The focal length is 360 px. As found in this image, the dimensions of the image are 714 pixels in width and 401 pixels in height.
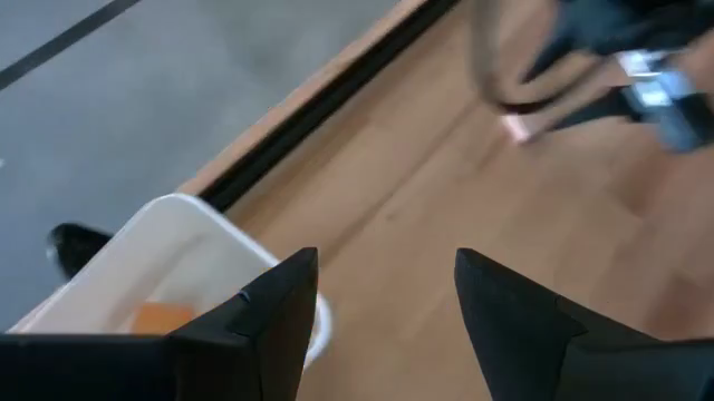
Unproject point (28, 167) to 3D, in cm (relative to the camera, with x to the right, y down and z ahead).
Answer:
(-111.3, -12.2, 120.1)

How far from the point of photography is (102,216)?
1165 millimetres

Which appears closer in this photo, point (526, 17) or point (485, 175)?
point (485, 175)

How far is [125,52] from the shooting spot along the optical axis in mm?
1361

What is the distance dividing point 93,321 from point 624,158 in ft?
1.558

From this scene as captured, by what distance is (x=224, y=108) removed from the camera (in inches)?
51.38

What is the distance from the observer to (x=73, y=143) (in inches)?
48.65

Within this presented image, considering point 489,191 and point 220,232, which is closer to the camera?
point 220,232

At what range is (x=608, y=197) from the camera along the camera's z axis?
334mm

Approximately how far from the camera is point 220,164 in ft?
1.033

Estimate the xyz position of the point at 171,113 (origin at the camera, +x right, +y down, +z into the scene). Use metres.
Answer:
(-0.676, -0.327, 1.290)

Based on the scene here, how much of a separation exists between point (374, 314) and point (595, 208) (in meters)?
0.225

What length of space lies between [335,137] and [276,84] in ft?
3.663

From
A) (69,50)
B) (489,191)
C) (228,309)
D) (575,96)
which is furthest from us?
(69,50)

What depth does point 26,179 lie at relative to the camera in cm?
118.8

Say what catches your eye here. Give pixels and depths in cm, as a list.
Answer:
- orange block (167, 318): 27.1 cm

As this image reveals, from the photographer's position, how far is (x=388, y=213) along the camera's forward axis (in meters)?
0.319

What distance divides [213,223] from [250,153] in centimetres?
7.5
